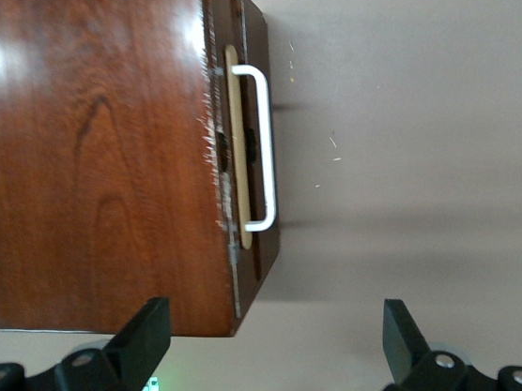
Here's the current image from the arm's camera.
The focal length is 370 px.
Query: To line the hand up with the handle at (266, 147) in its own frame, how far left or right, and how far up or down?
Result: 2.4 cm left, then 6.7 cm up
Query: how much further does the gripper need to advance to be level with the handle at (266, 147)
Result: 20.0 cm
